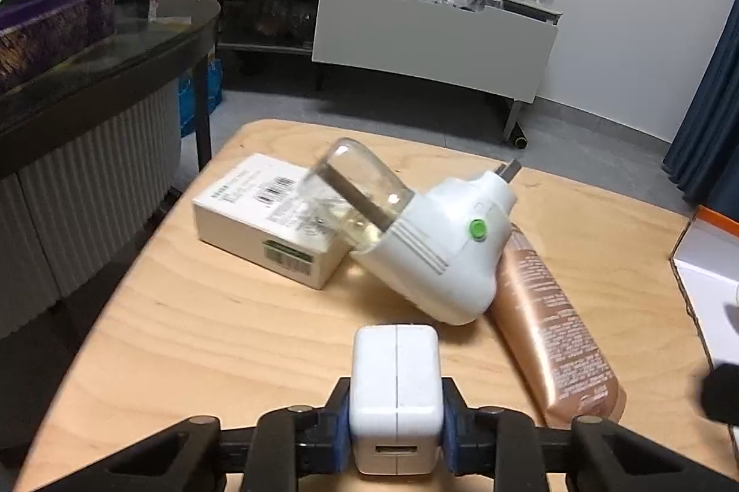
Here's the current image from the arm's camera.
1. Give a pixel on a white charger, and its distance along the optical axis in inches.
(397, 398), 4.8 inches
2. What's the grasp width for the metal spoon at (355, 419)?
no metal spoon in this image
